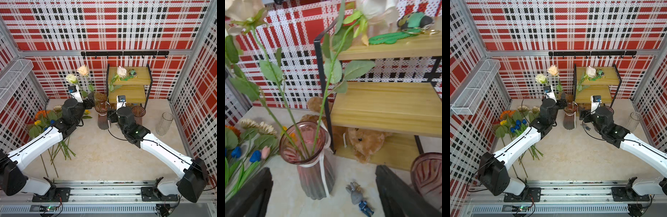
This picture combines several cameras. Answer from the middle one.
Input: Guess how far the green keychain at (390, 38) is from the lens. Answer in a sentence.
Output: The camera sees the green keychain at (390, 38) at a depth of 22.0 cm.
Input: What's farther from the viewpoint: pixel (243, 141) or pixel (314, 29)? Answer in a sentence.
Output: Between pixel (314, 29) and pixel (243, 141), the one that lies farther from the camera is pixel (243, 141).
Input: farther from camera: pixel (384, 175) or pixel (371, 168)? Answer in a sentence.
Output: Depth comparison of pixel (384, 175) and pixel (371, 168): the farther is pixel (371, 168).
